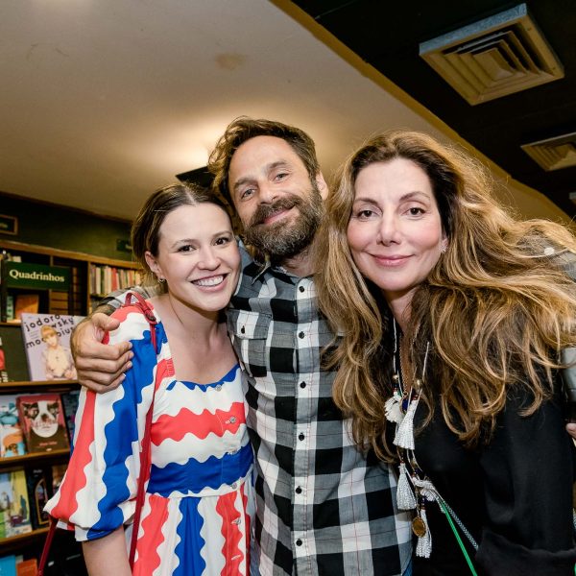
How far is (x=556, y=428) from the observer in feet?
3.34

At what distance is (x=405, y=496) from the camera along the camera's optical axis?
4.46ft

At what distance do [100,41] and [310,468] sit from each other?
2153mm

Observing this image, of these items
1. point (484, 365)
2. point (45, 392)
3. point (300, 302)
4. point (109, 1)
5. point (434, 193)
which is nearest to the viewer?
point (484, 365)

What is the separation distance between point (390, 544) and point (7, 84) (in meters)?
2.87

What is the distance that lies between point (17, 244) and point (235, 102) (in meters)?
2.72

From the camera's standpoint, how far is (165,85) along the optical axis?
286 cm

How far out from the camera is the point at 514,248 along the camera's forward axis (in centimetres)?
127

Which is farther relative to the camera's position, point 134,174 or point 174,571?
point 134,174

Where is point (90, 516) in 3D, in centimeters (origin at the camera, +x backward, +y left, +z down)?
(-130, 50, 57)

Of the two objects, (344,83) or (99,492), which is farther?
(344,83)

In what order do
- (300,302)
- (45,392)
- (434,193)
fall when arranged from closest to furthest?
1. (434,193)
2. (300,302)
3. (45,392)

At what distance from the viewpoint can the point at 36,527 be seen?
353 centimetres

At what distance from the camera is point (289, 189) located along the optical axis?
1.82 metres

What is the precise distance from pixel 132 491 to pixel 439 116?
2583mm

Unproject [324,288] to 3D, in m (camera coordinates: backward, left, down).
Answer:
(-1.52, -0.11, 0.00)

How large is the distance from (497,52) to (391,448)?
1.83 metres

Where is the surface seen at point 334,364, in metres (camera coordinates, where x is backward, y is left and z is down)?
(-1.49, -0.13, 0.22)

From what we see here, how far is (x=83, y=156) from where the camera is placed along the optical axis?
3793 millimetres

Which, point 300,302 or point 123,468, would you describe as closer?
point 123,468

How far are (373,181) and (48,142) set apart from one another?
118 inches

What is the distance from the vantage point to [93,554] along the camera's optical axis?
1.35m

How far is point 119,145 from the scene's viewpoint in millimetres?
3625
